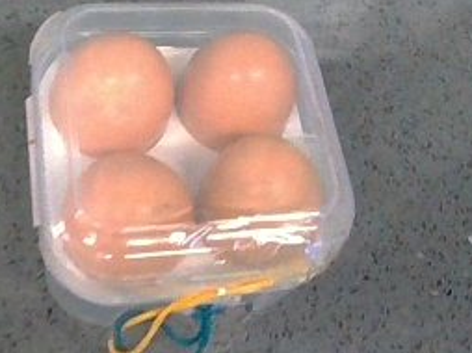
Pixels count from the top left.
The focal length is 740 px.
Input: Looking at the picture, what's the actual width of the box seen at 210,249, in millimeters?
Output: 98 millimeters
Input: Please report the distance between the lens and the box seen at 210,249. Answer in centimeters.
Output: 22.3 centimeters
